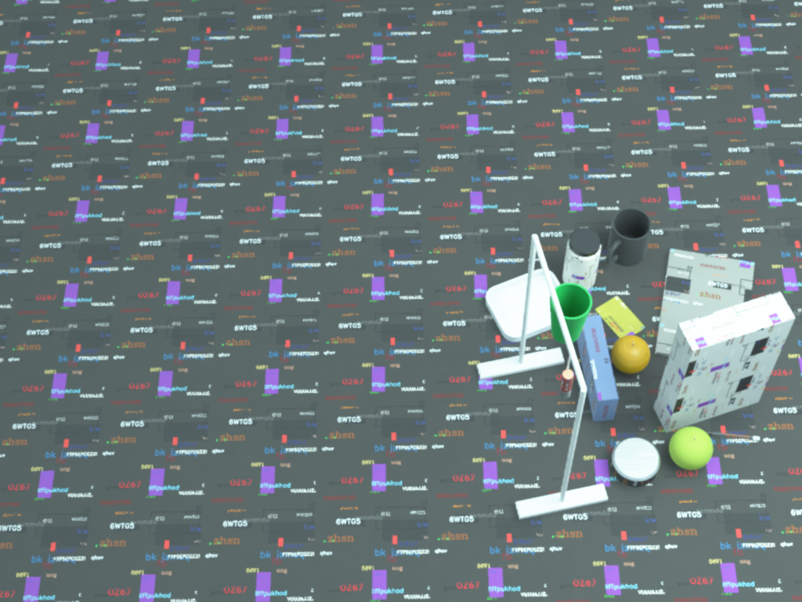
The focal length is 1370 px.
the box at x=722, y=360 distance from viewpoint - 7.5 ft.
the pencil at x=733, y=436 / the box at x=722, y=360 distance - 0.8 ft.
depth at the tray at x=512, y=304 - 8.6 ft.
